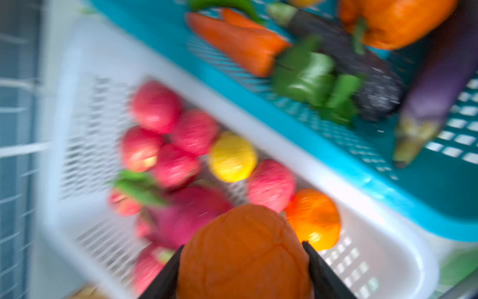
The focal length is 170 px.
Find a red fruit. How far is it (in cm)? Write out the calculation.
Location: (196, 130)
Opposite edges: (178, 123), (214, 141)
Apparent span = √((214 - 178)² + (141 - 123)²) = 40 px
Real span ≈ 4.5 cm
Depth = focal length · real span / apparent span = 170 · 4.5 / 40 = 19.1 cm
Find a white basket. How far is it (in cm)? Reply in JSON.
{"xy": [382, 260], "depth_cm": 13.5}
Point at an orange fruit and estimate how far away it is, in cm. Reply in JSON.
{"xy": [311, 212], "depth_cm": 17.2}
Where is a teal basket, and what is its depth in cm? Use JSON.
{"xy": [430, 191], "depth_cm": 12.0}
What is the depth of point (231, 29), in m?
0.165
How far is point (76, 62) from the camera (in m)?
0.162
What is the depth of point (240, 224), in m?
0.078
